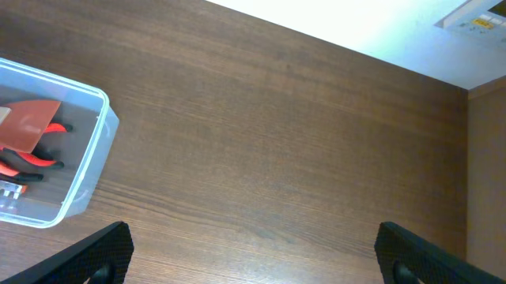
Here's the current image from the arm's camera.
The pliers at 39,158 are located 0.448 m from the end effector's fingertips.
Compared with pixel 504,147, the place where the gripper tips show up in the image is lower.
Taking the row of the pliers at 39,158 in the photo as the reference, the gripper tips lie below it.
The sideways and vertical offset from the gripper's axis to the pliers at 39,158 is 0.332 m to the left and 0.119 m down.
